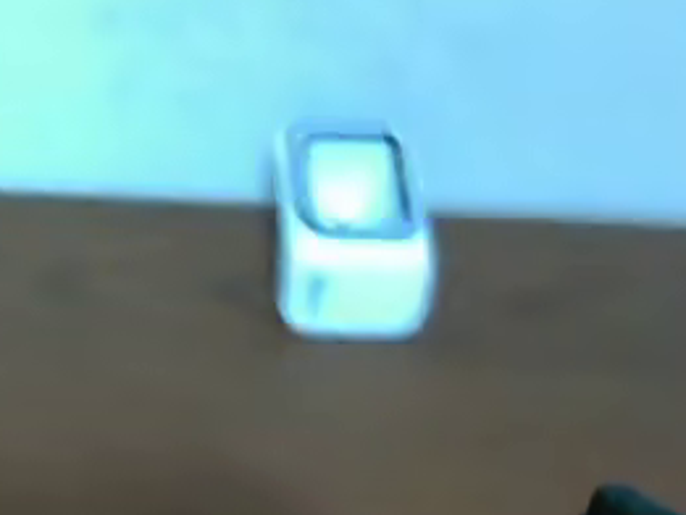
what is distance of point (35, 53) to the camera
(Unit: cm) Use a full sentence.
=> From the viewpoint of this photo, point (35, 53) is 53.7 cm away.
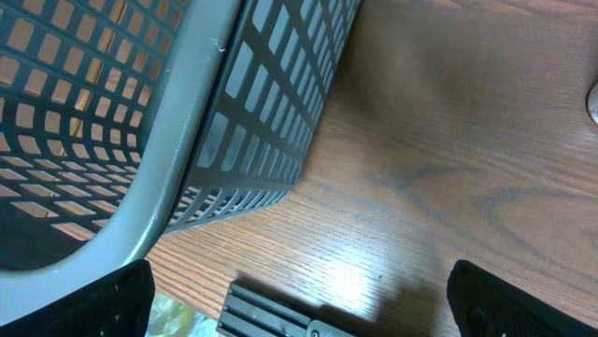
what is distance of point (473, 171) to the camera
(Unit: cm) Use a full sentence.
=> From the viewpoint of this photo, point (473, 171) is 32.1 cm away.
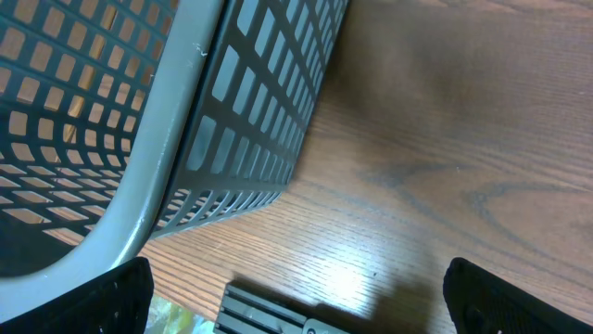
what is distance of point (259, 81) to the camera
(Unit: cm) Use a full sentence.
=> From the viewpoint of this photo, point (259, 81) is 17.4 cm away.
